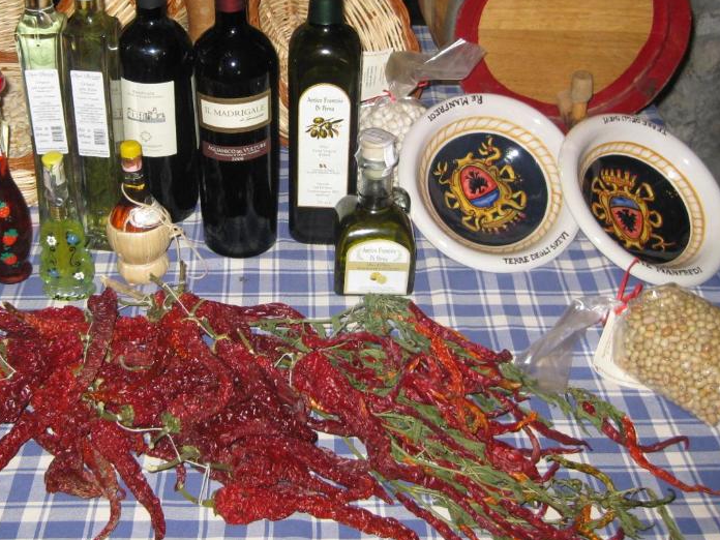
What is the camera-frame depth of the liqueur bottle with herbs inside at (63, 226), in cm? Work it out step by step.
Opposite edges: (62, 153), (61, 300)
True size parallel to the image plane ≈ 20.3 cm
Size in the image = sqrt((62 - 61)^2 + (300 - 153)^2) = 147 px
Focal length ≈ 850 px
Distance = focal length * true size / size in the image = 850 * 20.3 / 147 = 117.4 cm
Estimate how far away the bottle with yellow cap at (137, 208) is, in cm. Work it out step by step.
Opposite edges: (120, 144), (164, 276)
True size parallel to the image plane ≈ 19.3 cm
Size in the image = sqrt((164 - 120)^2 + (276 - 144)^2) = 139 px
Distance = focal length * true size / size in the image = 850 * 19.3 / 139 = 118.0 cm
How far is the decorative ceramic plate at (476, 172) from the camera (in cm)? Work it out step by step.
Opposite edges: (399, 185), (562, 185)
True size parallel to the image plane ≈ 24.8 cm
Size in the image = 562 - 399 = 163 px
Distance = focal length * true size / size in the image = 850 * 24.8 / 163 = 129.3 cm
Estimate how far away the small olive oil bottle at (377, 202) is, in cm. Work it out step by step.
Opposite edges: (379, 129), (374, 294)
True size parallel to the image plane ≈ 22.2 cm
Size in the image = sqrt((379 - 374)^2 + (294 - 129)^2) = 165 px
Distance = focal length * true size / size in the image = 850 * 22.2 / 165 = 114.4 cm
